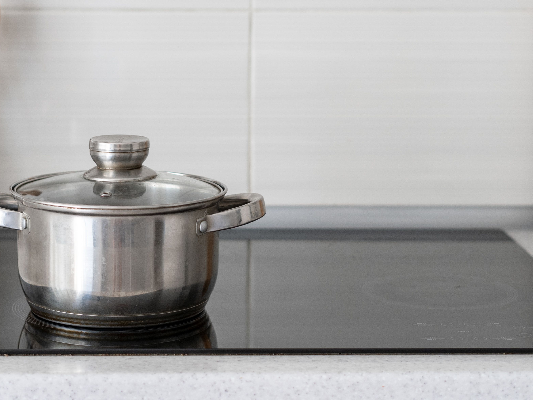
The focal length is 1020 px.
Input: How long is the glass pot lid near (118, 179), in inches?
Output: Looks like 7.3 in.
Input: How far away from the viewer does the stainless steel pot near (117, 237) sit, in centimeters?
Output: About 84.9 cm from the camera.
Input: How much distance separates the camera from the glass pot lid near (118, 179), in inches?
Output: It's about 35.1 in away.
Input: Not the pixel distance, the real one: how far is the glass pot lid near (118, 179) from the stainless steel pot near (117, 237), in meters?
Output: Estimated: 0.060 m.
